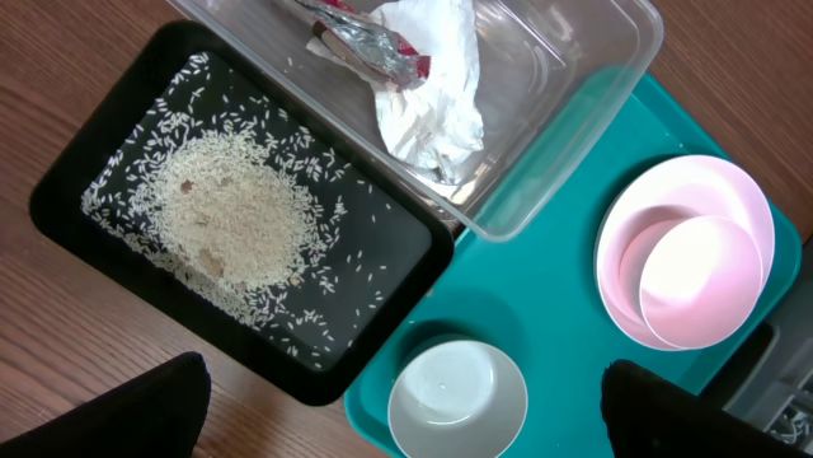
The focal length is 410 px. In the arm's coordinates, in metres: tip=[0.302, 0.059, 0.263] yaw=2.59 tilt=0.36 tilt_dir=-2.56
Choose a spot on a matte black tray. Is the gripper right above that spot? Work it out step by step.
Matte black tray: at (184, 38)
Where the gripper would land: (357, 229)
Offset right in the image ≈ -0.133 m
Offset up in the image ≈ 0.149 m
Image right, in the arm's axes = (cos(yaw), sin(yaw)) = (cos(2.59), sin(2.59)) = (-0.852, 0.524)
Image up, in the arm's axes = (-sin(yaw), cos(yaw)) = (-0.524, -0.852)
Move = offset right * image right + offset up * image up = -0.133 * (-0.852, 0.524) + 0.149 * (-0.524, -0.852) = (0.035, -0.197) m
New position = tip + move = (0.302, 0.059) + (0.035, -0.197) = (0.337, -0.138) m
Length of the move = sqrt(0.035^2 + (-0.197)^2) = 0.200 m
Lined up (within 0.02 m)? 0.200 >= 0.02, so no
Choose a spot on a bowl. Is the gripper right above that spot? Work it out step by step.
Bowl: at (701, 275)
Where the gripper would land: (357, 229)
Offset right in the image ≈ 0.338 m
Offset up in the image ≈ -0.047 m
Image right, in the arm's axes = (cos(yaw), sin(yaw)) = (cos(2.59), sin(2.59)) = (-0.852, 0.524)
Image up, in the arm's axes = (-sin(yaw), cos(yaw)) = (-0.524, -0.852)
Move = offset right * image right + offset up * image up = 0.338 * (-0.852, 0.524) + (-0.047) * (-0.524, -0.852) = (-0.263, 0.217) m
New position = tip + move = (0.302, 0.059) + (-0.263, 0.217) = (0.039, 0.276) m
Length of the move = sqrt((-0.263)^2 + 0.217^2) = 0.341 m
Lined up (within 0.02 m)? 0.341 >= 0.02, so no
